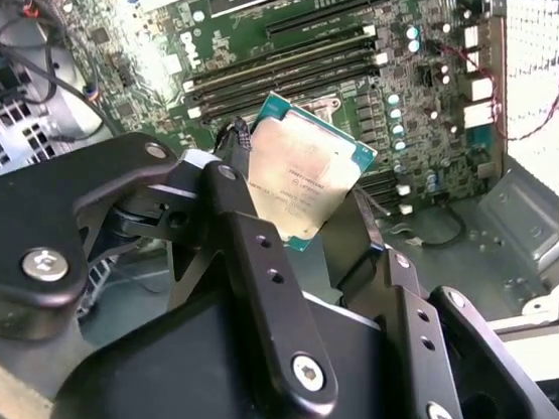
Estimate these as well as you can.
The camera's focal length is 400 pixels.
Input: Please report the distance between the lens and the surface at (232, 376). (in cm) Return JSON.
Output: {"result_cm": 6.5}
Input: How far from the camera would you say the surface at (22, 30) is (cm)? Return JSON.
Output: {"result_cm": 29.8}
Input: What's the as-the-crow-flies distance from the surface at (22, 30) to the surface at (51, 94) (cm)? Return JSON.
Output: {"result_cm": 5.0}
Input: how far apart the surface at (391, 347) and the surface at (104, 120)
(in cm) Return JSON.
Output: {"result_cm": 31.2}
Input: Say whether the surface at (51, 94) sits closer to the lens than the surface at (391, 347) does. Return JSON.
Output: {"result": false}
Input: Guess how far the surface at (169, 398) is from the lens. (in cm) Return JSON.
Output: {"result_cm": 5.7}
